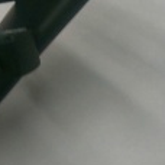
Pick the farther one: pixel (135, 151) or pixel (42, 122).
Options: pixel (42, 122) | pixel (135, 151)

pixel (42, 122)

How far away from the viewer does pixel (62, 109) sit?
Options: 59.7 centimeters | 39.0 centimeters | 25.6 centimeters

25.6 centimeters

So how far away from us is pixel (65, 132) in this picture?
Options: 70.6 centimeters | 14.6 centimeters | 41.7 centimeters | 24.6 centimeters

24.6 centimeters

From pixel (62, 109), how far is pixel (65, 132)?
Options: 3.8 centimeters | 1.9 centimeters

1.9 centimeters

